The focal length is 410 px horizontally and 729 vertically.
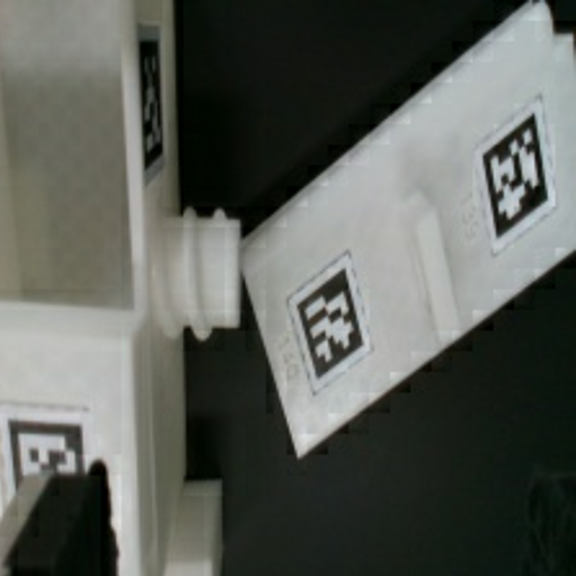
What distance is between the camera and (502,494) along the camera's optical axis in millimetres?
189

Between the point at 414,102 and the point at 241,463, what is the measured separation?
4.36 inches

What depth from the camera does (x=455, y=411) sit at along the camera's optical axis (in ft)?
0.592

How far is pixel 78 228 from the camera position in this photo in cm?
15.8

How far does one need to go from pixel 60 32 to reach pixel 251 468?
122mm

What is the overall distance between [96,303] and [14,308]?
52 millimetres

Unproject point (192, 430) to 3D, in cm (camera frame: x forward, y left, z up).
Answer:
(17.7, 4.1, -3.5)

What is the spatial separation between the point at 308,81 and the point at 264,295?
4.8 cm

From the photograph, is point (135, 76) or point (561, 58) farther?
point (561, 58)

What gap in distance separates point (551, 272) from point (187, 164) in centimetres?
15.1

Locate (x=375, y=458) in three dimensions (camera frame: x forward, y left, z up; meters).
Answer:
(0.184, -0.040, -0.043)

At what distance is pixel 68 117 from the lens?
0.151 metres

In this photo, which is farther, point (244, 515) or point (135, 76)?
point (244, 515)

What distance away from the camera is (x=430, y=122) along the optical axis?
0.148 meters

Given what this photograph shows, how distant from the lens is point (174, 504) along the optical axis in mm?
160

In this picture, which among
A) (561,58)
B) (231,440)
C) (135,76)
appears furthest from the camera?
(231,440)

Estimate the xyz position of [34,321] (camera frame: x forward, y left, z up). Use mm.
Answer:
(109, 67, -5)

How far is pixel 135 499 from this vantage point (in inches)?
4.59

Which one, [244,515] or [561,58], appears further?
[244,515]

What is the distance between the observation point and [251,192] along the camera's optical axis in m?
0.160

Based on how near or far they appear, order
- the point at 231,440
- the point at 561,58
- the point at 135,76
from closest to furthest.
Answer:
the point at 135,76, the point at 561,58, the point at 231,440

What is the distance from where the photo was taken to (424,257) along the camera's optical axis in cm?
13.7

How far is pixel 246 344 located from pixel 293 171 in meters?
0.045
